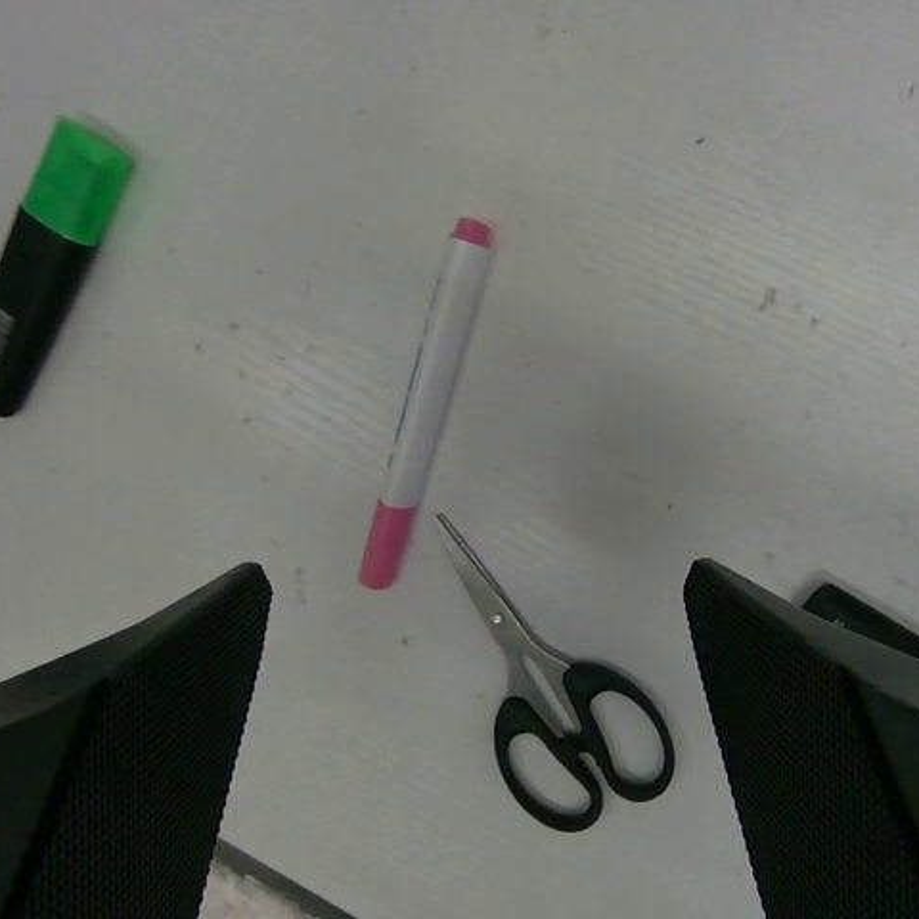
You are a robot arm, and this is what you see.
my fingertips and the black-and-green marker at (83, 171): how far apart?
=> Around 8 inches
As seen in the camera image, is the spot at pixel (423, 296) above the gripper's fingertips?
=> Yes
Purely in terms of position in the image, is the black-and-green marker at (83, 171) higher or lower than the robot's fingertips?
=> Higher
